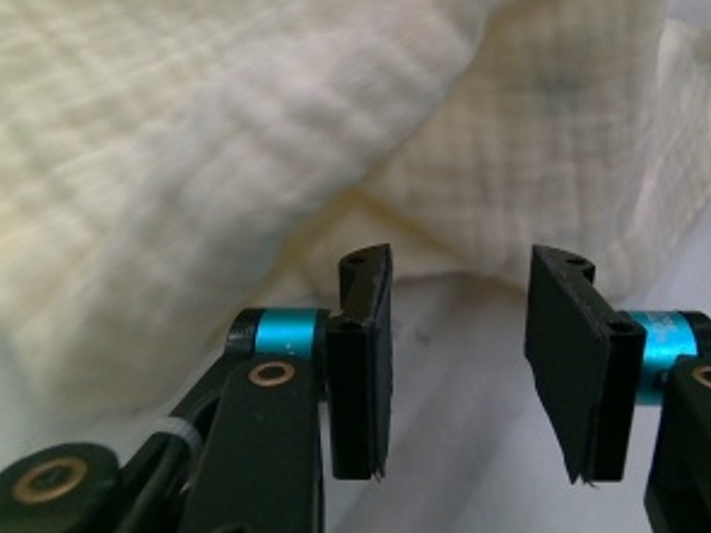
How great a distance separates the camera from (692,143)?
0.576ft

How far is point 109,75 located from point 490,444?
151 millimetres

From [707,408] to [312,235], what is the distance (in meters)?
0.091

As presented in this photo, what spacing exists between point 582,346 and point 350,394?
0.117ft

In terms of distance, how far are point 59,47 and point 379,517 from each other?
0.533ft

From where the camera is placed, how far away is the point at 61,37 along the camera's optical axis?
6.68 inches

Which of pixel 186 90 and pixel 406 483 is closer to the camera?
pixel 406 483

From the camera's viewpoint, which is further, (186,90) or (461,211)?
(186,90)

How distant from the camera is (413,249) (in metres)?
0.132

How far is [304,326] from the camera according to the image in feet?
0.270

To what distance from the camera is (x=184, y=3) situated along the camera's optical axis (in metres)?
0.179

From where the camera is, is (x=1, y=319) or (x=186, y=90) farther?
(x=186, y=90)

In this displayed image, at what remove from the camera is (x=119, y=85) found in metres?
0.162

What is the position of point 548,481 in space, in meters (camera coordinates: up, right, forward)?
(-0.050, 0.045, 0.118)

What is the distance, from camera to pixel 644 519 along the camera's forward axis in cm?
11.5

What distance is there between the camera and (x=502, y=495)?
0.115 m

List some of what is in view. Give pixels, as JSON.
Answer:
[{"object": "cloth", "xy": [263, 121]}]

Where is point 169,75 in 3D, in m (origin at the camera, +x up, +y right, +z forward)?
(0.058, -0.056, 0.165)
